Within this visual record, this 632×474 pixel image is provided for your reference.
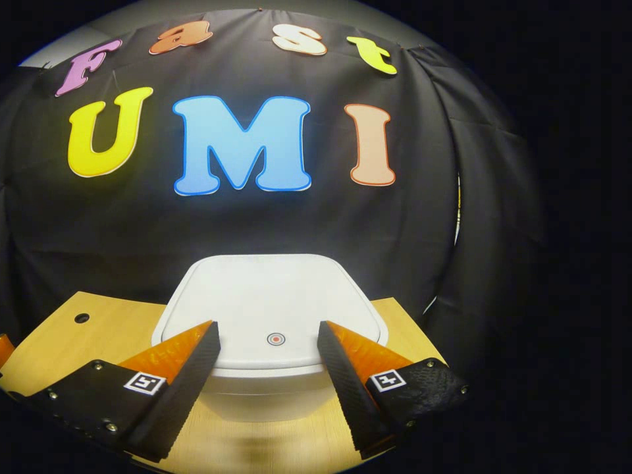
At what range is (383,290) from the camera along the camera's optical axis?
67.4 cm

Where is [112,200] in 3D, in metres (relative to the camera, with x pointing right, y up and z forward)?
(-0.497, 0.113, 0.329)

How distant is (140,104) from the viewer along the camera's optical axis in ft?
0.900

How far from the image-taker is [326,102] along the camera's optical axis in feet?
1.513

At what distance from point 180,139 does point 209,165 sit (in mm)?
109

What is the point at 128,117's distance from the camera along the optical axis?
0.889 feet

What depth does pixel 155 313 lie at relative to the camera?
16.58 inches

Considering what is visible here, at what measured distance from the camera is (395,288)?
68.3 centimetres

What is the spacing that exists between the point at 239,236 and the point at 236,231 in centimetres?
1.5

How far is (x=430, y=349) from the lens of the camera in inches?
17.10

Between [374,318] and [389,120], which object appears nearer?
[374,318]

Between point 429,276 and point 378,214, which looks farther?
point 429,276

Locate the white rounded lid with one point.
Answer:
[268,303]

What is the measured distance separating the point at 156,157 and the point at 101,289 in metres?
0.512

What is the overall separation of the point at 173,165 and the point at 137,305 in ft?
1.557

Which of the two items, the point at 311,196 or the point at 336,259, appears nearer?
the point at 311,196

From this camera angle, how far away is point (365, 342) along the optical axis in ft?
0.396

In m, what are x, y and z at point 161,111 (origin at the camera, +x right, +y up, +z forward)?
(-0.347, 0.360, 0.315)
